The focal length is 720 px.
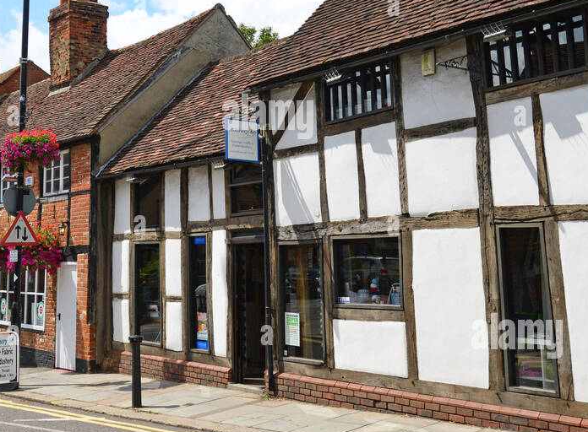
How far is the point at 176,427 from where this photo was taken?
10.3 metres

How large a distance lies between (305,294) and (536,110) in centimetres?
487

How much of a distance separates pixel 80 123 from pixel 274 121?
6.99 m

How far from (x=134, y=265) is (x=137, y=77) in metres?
4.90

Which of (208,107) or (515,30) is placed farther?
(208,107)

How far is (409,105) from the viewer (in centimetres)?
1013

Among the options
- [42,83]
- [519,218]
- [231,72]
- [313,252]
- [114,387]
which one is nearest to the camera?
[519,218]

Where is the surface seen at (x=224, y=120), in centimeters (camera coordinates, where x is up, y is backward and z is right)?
(180, -1325, -131)

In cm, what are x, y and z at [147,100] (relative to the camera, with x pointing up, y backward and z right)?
(283, -1726, -360)

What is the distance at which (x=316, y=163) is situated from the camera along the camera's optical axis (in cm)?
1150

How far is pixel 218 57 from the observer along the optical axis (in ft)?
62.0

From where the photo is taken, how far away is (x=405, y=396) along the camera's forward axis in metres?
10.0

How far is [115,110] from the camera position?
54.1 feet

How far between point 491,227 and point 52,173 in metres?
12.2

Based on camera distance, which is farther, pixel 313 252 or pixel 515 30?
pixel 313 252

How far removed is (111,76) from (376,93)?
10744 millimetres

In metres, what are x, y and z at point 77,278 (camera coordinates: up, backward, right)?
(-1.43, -16.38, -4.96)

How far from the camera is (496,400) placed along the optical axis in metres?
9.09

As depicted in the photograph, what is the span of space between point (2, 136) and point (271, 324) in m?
14.1

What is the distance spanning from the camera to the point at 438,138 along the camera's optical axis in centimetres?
977

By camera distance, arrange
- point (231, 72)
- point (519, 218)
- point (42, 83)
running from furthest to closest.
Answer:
point (42, 83) → point (231, 72) → point (519, 218)

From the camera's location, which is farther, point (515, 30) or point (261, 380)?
point (261, 380)

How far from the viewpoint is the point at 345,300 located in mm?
11091
